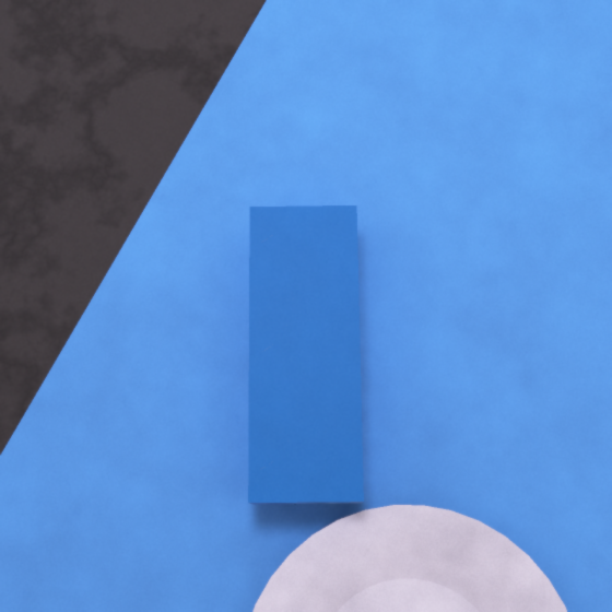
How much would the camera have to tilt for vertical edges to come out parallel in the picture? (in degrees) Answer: roughly 77 degrees
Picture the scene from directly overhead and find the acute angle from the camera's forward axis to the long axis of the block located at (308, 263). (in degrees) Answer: roughly 4 degrees
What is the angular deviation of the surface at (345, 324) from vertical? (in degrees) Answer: roughly 90 degrees
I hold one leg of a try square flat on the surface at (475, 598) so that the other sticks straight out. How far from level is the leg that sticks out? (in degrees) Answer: roughly 67 degrees
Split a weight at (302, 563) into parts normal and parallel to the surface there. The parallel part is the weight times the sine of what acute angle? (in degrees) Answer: roughly 11 degrees
